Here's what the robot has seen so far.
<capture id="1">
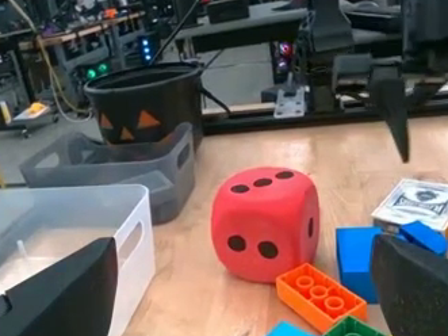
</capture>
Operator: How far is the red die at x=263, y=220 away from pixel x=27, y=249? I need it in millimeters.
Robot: about 273 mm
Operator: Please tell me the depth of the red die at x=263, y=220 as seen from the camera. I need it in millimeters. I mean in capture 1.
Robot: about 353 mm
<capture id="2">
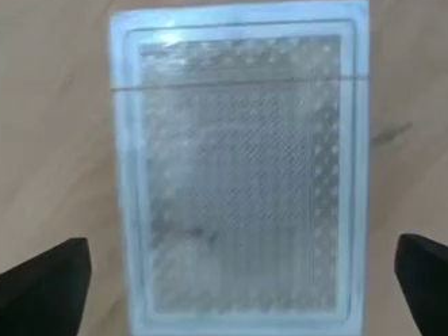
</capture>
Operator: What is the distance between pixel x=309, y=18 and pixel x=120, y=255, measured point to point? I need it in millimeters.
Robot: about 94 mm
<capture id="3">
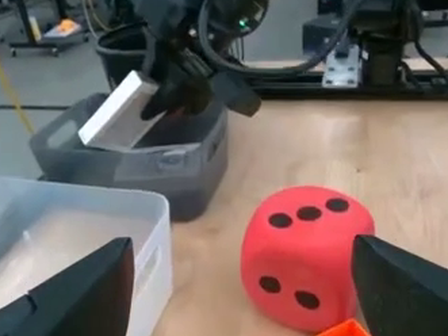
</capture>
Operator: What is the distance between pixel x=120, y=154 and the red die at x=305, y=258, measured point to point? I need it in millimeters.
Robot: about 228 mm
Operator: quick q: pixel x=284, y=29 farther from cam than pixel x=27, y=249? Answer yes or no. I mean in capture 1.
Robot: yes
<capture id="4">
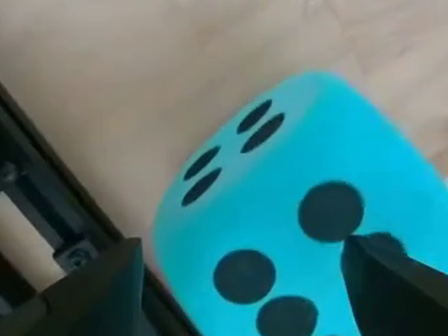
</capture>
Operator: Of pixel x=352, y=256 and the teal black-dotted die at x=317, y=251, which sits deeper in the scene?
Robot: the teal black-dotted die at x=317, y=251
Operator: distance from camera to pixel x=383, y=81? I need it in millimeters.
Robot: about 192 mm
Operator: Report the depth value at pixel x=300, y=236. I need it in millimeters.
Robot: about 125 mm
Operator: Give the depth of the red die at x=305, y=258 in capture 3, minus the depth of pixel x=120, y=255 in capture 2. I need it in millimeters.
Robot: 140 mm
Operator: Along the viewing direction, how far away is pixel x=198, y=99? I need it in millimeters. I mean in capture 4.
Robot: about 192 mm
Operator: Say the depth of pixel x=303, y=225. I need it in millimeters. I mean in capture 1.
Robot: about 364 mm
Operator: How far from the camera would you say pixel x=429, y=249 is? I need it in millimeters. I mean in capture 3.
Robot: about 381 mm
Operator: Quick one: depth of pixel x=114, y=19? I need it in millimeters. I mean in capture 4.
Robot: about 180 mm
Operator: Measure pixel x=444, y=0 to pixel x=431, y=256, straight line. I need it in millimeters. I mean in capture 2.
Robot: about 79 mm
